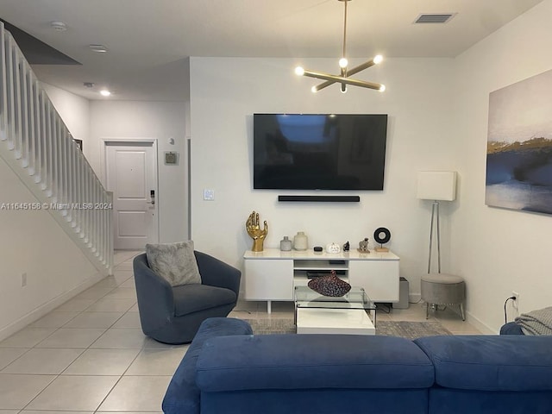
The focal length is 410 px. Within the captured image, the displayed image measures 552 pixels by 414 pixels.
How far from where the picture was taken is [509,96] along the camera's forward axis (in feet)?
11.2

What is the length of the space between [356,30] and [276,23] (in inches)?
29.3

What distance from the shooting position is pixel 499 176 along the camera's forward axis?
353 centimetres

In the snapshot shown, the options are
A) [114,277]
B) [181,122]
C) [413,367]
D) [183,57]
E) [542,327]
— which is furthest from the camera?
[181,122]

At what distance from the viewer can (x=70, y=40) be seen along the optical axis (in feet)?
13.1

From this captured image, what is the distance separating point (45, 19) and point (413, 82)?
12.0 ft

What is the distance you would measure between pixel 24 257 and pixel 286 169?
2751 mm

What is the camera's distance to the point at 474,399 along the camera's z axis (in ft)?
5.17

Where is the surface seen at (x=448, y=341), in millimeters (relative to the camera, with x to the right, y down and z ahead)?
(700, 543, 1658)

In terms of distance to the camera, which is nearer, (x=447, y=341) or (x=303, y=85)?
(x=447, y=341)

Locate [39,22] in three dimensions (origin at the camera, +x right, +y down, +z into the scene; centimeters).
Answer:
(-205, -159, 354)

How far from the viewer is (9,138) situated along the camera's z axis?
3.47 m

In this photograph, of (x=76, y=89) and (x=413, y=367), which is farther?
(x=76, y=89)

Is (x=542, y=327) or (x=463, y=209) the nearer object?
(x=542, y=327)

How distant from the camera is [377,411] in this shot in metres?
1.59

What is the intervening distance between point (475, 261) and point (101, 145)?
21.1 feet

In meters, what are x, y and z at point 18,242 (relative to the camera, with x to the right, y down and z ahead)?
(-2.39, 0.33, 3.81)

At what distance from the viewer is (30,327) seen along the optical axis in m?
3.88

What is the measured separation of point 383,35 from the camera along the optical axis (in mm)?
3834

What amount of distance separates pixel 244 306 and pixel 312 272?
873 millimetres

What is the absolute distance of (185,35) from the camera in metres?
3.86

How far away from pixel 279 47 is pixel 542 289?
3181 millimetres

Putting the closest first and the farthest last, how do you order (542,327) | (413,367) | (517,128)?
(413,367) < (542,327) < (517,128)
